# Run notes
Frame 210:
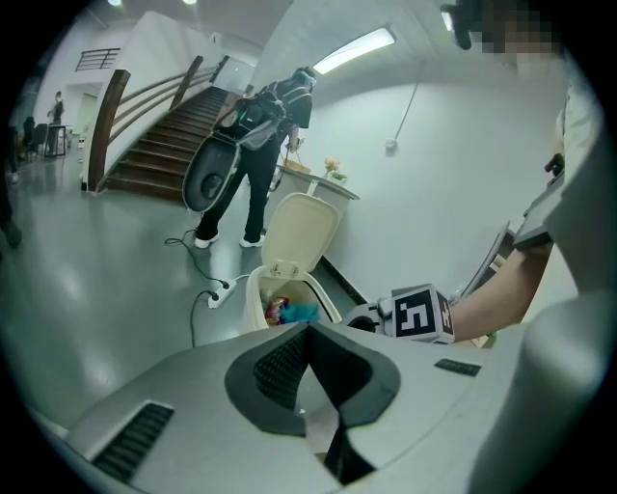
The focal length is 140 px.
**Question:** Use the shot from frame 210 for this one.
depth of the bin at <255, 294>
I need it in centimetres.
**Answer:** Around 30.9 centimetres.

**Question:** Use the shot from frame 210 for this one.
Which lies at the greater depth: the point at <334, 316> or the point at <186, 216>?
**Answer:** The point at <186, 216>.

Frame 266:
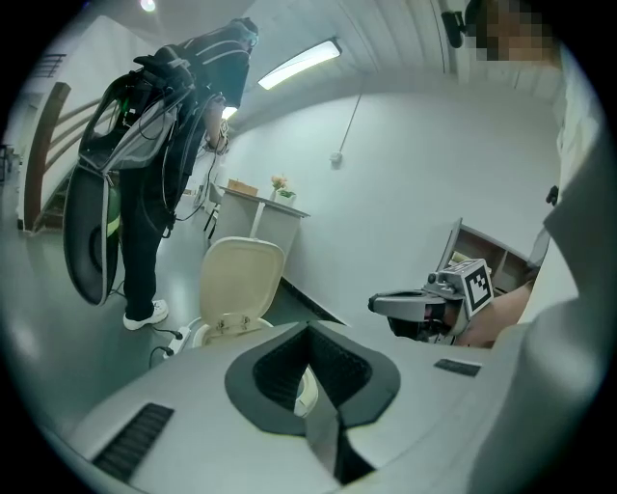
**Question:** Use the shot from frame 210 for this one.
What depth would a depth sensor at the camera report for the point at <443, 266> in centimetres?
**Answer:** Around 74.7 centimetres.

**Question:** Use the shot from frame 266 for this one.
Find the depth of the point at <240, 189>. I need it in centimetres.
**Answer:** Around 137.5 centimetres.

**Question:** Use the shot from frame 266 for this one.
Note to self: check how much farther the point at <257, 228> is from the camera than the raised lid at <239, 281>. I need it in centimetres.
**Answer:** Around 74.4 centimetres.

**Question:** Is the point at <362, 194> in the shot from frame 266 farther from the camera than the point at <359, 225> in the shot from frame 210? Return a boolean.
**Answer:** False

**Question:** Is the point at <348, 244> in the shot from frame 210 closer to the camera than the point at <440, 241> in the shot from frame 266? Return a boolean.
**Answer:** False

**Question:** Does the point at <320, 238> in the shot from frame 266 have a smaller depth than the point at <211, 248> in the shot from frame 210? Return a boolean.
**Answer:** False

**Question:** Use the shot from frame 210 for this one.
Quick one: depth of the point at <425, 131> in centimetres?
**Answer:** Around 82.4 centimetres.

